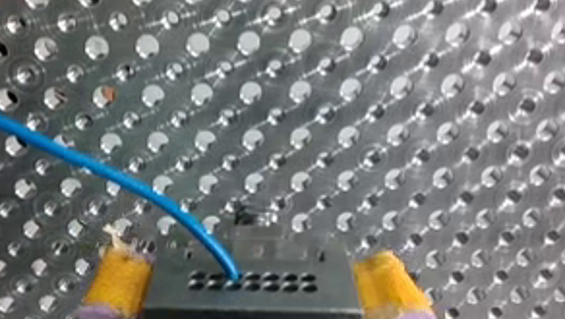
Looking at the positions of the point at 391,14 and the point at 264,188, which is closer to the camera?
the point at 391,14

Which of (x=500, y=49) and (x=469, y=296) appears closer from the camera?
(x=500, y=49)

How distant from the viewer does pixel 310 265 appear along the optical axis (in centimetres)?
12.9

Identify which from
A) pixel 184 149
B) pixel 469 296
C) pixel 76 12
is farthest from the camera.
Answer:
pixel 469 296

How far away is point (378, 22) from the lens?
22.9 cm

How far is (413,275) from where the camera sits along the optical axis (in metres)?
0.27

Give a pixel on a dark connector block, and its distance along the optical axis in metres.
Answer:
[252,281], 0.123 metres

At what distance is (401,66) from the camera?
23.5 centimetres

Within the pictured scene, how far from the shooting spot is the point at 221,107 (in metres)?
0.24

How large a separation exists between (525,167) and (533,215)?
2.4cm

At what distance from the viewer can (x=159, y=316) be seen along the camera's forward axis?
0.12m

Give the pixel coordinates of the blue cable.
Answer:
[24, 132]

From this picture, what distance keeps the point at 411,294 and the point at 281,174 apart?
0.424ft

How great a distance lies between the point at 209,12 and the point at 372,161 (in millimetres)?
91

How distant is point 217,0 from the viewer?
223mm

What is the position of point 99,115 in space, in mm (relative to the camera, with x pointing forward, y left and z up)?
(237, 75, 18)

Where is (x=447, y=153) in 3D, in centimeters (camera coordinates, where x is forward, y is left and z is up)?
(24.9, -6.9, 0.2)

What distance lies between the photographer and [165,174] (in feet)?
0.81

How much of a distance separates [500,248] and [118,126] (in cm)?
17.5
